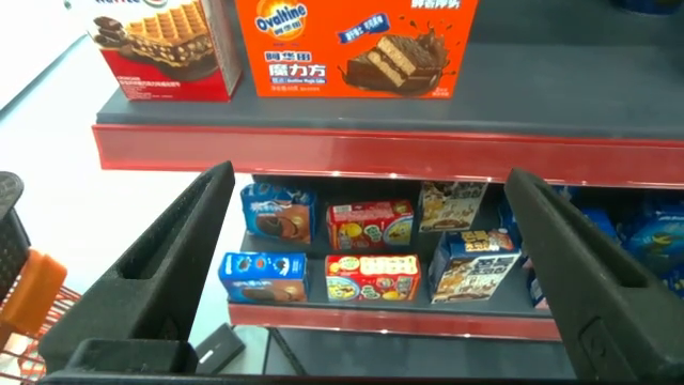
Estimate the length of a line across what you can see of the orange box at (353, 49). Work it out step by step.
Physical size ≈ 16.8 cm
Edge pixels: (247, 49), (464, 49)
Size in the image = 464 - 247 = 217 px
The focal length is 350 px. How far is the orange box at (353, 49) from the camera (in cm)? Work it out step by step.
Distance from the camera = focal length · physical size / size in the image = 350 · 16.8 / 217 = 27.1 cm
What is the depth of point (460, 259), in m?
0.487
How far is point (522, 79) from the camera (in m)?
0.330
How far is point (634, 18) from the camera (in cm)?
40.6
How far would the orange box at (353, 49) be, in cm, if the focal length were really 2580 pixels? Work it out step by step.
Distance from the camera = focal length · physical size / size in the image = 2580 · 16.8 / 217 = 199.7 cm
